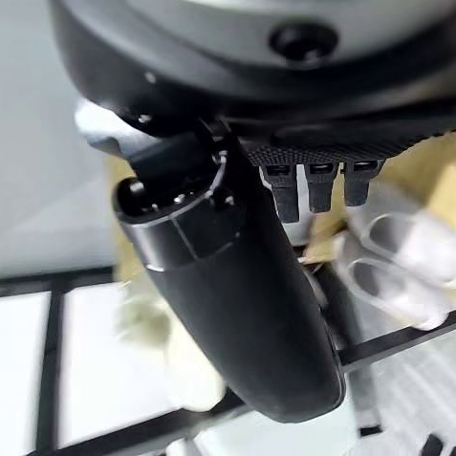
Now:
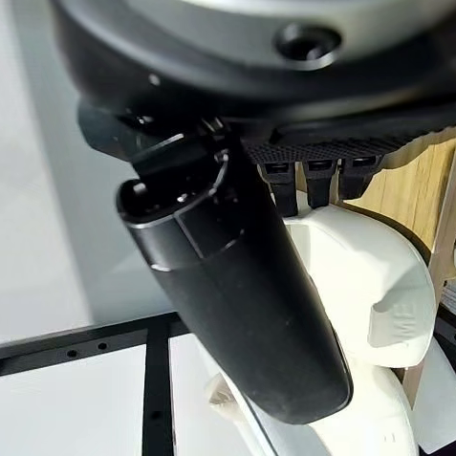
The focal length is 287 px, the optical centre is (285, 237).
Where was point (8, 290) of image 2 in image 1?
out of view
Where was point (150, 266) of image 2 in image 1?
on the gripper
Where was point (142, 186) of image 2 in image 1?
on the gripper
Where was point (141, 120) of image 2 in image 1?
on the gripper
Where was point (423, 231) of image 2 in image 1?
hidden
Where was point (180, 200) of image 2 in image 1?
on the gripper
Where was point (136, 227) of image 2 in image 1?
on the gripper
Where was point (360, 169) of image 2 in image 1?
on the gripper
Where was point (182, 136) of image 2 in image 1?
on the gripper
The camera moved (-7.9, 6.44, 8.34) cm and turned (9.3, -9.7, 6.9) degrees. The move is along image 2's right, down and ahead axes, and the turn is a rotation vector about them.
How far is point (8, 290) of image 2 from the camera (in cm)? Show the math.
Same point in image 1: out of view, so can't triangulate
Depth ≈ 39.2 cm
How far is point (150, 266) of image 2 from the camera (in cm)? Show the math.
Same point in image 1: it moves with the camera, so can't triangulate
Depth ≈ 5.9 cm
